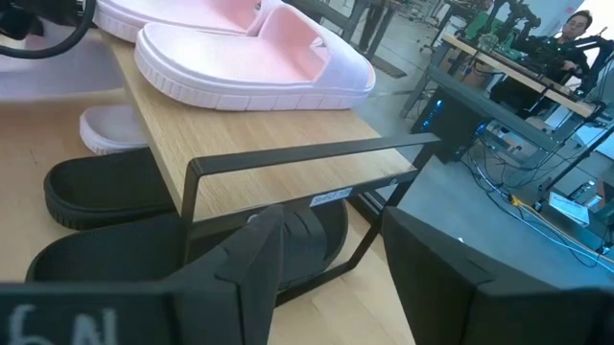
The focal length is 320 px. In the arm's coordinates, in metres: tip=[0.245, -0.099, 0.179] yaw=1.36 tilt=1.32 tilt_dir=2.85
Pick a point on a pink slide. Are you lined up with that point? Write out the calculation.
Pink slide: pixel (291, 68)
Spot straight below the gripper: (298, 299)
Offset right in the image ≈ -0.022 m
Offset up in the image ≈ 0.201 m
Image right, in the arm's axes = (cos(yaw), sin(yaw)) = (cos(1.36), sin(1.36)) = (0.209, 0.978)
Image up, in the arm's axes = (-sin(yaw), cos(yaw)) = (-0.978, 0.209)
Move = offset right * image right + offset up * image up = -0.022 * (0.209, 0.978) + 0.201 * (-0.978, 0.209) = (-0.201, 0.020) m
Goal = tip + move = (0.245, -0.099) + (-0.201, 0.020) = (0.044, -0.079) m
Distance to move = sqrt((-0.201)^2 + 0.020^2) = 0.202 m
Lined up (within 0.02 m)? 0.202 >= 0.02, so no
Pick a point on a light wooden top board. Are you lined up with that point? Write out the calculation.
Light wooden top board: pixel (193, 132)
Spot straight below the gripper: (298, 299)
Offset right in the image ≈ -0.075 m
Offset up in the image ≈ 0.101 m
Image right, in the arm's axes = (cos(yaw), sin(yaw)) = (cos(1.36), sin(1.36)) = (0.209, 0.978)
Image up, in the arm's axes = (-sin(yaw), cos(yaw)) = (-0.978, 0.209)
Move = offset right * image right + offset up * image up = -0.075 * (0.209, 0.978) + 0.101 * (-0.978, 0.209) = (-0.114, -0.052) m
Goal = tip + move = (0.245, -0.099) + (-0.114, -0.052) = (0.131, -0.151) m
Distance to move = sqrt((-0.114)^2 + (-0.052)^2) = 0.125 m
Lined up (within 0.02 m)? 0.125 >= 0.02, so no
